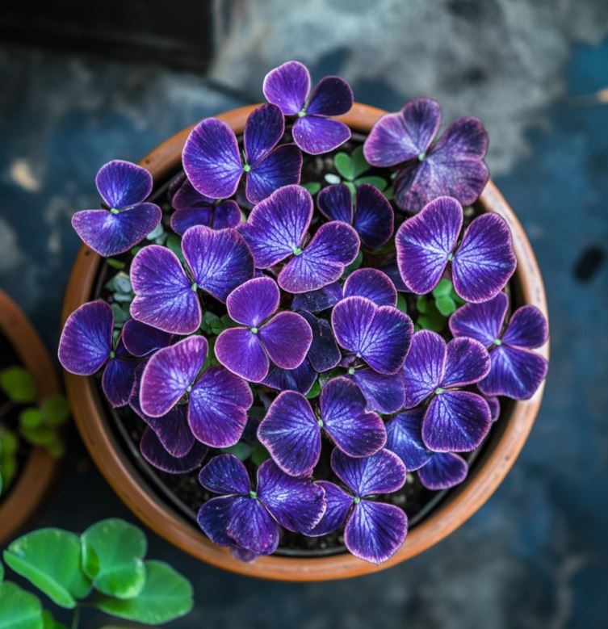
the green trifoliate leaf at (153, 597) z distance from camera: 49.5 centimeters.
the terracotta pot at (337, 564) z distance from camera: 50.9 centimeters.
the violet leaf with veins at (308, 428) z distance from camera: 43.7 centimeters.
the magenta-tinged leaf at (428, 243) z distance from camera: 44.5 centimeters.
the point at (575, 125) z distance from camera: 69.8 centimeters.
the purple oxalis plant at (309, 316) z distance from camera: 44.6 centimeters.
